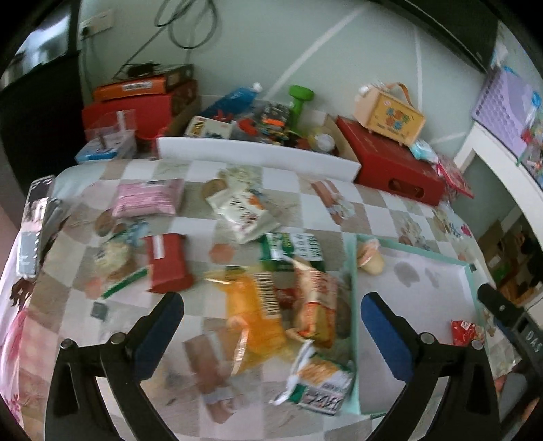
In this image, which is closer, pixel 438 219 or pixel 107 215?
pixel 107 215

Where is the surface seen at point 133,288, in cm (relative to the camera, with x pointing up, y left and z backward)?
(-7.5, 15.8, -19.4)

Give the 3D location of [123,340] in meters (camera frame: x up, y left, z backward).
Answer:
(-0.046, 0.058, -0.057)

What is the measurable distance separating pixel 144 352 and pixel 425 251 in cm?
37.7

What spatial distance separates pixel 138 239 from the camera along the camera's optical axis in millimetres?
236

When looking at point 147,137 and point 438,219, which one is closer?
point 438,219

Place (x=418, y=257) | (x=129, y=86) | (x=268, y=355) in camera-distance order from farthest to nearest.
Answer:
(x=129, y=86) > (x=418, y=257) > (x=268, y=355)

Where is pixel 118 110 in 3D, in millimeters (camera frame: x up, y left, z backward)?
(289, 387, -375)

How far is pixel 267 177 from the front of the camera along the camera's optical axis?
0.348m

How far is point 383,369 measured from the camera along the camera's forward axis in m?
0.176

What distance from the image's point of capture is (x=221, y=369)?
0.162 metres

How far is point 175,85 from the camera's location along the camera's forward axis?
0.420m

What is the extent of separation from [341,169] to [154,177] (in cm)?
35.1

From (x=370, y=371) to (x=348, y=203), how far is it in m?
0.268

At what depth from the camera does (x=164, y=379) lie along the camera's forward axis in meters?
0.140

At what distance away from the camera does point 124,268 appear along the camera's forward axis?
18.9cm

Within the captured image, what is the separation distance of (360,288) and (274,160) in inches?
10.61

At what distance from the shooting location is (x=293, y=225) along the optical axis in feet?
0.985

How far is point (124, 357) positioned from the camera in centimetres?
5.0

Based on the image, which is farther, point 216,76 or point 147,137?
point 216,76

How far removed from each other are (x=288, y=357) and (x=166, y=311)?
0.502 ft

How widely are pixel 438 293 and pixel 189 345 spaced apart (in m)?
0.379

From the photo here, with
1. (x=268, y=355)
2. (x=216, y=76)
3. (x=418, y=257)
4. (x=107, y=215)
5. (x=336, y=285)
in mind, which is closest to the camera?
(x=268, y=355)
